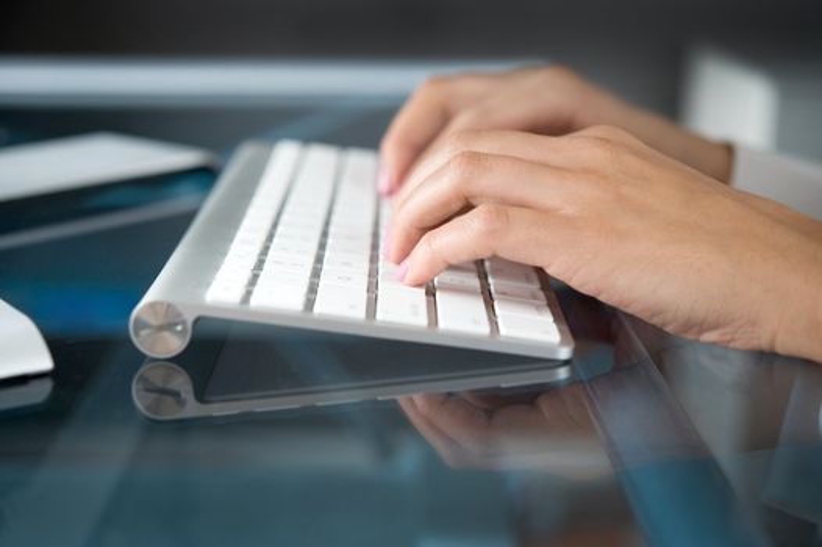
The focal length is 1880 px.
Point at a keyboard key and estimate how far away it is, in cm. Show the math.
Position in the image: (528, 328)
Opposite edges: (497, 322), (558, 335)
Size in the image = sqrt((558 - 497)^2 + (335 - 322)^2) = 62 px
Real size ≈ 1.8 cm
Depth = focal length * real size / size in the image = 1880 * 1.8 / 62 = 54.6 cm
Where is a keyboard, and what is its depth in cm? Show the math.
Position in the image: (330, 266)
Opposite edges: (183, 238), (561, 313)
Size in the image = sqrt((561 - 183)^2 + (313 - 238)^2) = 385 px
Real size ≈ 11.6 cm
Depth = focal length * real size / size in the image = 1880 * 11.6 / 385 = 56.6 cm
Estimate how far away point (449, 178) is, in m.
0.58
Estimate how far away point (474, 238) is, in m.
0.56
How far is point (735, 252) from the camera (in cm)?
56.4
